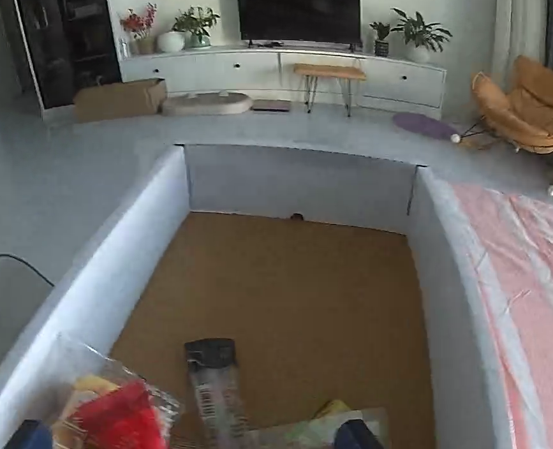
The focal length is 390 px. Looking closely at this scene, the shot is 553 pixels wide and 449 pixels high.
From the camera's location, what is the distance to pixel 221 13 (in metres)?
2.45

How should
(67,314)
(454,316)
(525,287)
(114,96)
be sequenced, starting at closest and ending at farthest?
(67,314) < (454,316) < (525,287) < (114,96)

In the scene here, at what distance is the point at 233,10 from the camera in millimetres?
2442

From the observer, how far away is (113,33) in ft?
7.93

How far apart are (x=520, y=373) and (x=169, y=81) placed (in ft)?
8.85

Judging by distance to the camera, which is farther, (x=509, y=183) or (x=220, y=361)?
(x=509, y=183)

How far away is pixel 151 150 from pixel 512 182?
191.0cm

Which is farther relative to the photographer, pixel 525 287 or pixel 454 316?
pixel 525 287

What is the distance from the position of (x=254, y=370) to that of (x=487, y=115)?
2.00 meters

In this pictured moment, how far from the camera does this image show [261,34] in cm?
250.5

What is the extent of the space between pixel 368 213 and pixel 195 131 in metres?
1.89

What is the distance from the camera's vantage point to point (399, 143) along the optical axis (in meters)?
2.06

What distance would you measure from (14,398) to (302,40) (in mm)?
2745

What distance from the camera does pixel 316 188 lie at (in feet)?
1.42

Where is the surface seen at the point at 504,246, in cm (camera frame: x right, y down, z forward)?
(30.4, 1.0, 45.9)

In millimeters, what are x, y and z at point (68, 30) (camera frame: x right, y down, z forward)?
(-1404, -1554, 2392)

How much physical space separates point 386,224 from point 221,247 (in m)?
0.19

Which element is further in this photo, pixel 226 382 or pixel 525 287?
pixel 525 287

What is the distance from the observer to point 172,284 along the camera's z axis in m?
0.35

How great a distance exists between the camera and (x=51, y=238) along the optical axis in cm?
137.9

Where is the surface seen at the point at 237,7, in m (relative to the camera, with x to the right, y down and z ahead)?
(-0.177, -1.524, 2.429)

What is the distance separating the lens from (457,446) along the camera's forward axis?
19.7 cm

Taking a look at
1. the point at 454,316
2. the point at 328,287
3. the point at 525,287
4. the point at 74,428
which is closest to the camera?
the point at 74,428
